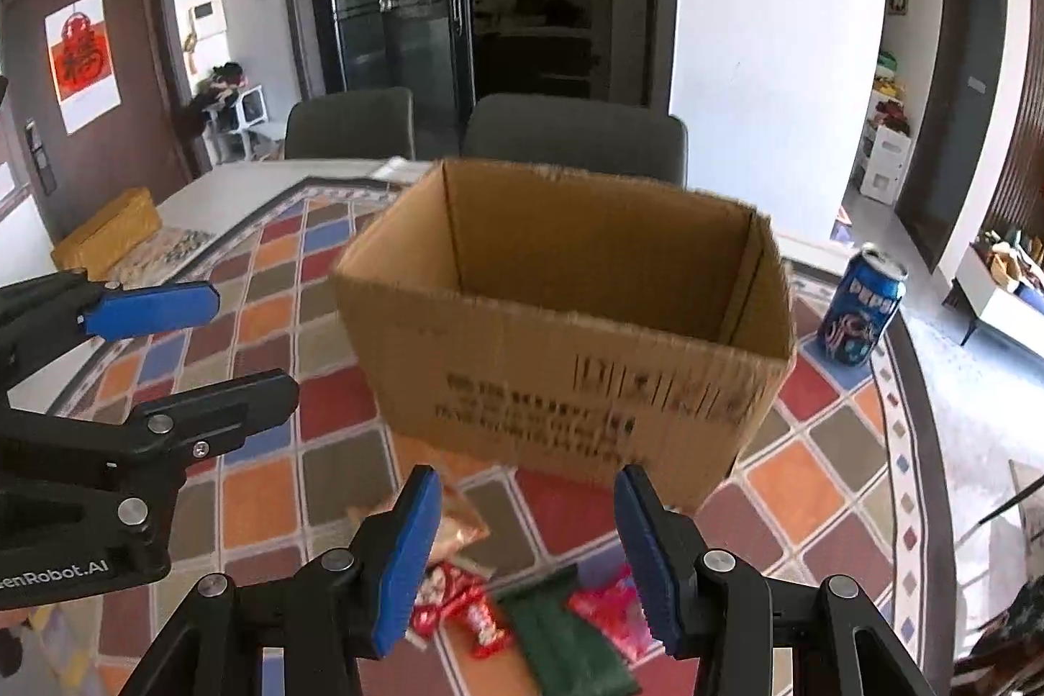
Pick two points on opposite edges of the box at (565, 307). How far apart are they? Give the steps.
True span ≈ 19.8 cm
Edge pixels: (525, 465), (599, 175)
Span in the image = √((599 − 525)² + (465 − 175)²) = 299 px
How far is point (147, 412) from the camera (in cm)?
8.0
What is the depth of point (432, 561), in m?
0.234
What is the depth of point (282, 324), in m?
0.415
